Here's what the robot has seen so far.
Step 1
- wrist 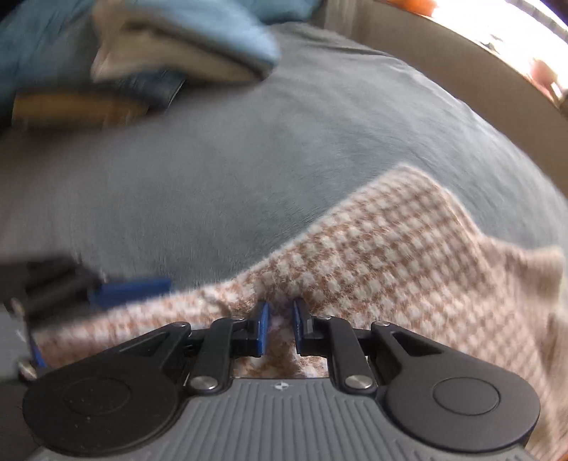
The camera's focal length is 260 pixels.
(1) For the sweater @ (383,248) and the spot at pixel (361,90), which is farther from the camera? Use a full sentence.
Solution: Between the sweater @ (383,248) and the spot at pixel (361,90), the greater distance from the camera belongs to the spot at pixel (361,90).
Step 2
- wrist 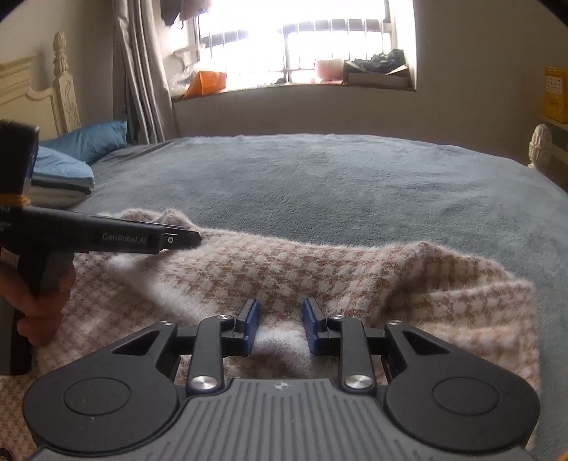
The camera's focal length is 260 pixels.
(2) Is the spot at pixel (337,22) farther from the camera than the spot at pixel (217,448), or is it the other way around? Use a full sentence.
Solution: Between the spot at pixel (337,22) and the spot at pixel (217,448), the one lying at greater depth is the spot at pixel (337,22).
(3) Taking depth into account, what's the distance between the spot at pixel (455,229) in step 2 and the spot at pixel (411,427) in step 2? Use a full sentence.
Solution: In the real scene, the spot at pixel (455,229) in step 2 and the spot at pixel (411,427) in step 2 are separated by 0.274 m, point to point.
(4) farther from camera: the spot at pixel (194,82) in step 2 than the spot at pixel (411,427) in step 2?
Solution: Yes.
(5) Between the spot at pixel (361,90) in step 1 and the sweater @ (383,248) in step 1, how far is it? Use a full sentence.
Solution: The real-world distance between the sweater @ (383,248) in step 1 and the spot at pixel (361,90) in step 1 is approximately 0.350 m.
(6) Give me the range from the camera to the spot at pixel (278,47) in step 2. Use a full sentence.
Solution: The spot at pixel (278,47) in step 2 appears at a camera distance of 1.661 m.
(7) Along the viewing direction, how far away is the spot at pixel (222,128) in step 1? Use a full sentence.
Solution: The spot at pixel (222,128) in step 1 appears at a camera distance of 0.283 m.
